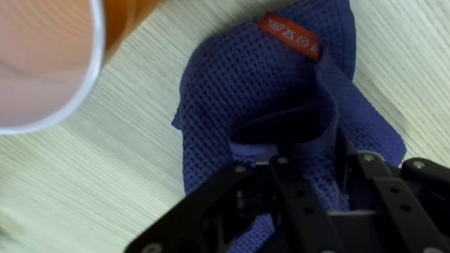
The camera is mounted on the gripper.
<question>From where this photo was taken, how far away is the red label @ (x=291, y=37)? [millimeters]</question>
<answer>About 165 millimeters from the camera.</answer>
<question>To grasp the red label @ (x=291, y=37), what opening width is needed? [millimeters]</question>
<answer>Somewhere near 12 millimeters.</answer>
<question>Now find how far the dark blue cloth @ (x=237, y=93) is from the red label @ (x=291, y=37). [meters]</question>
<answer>Just about 0.046 meters.</answer>
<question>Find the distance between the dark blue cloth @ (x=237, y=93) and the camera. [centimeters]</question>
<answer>It's 18.1 centimeters away.</answer>
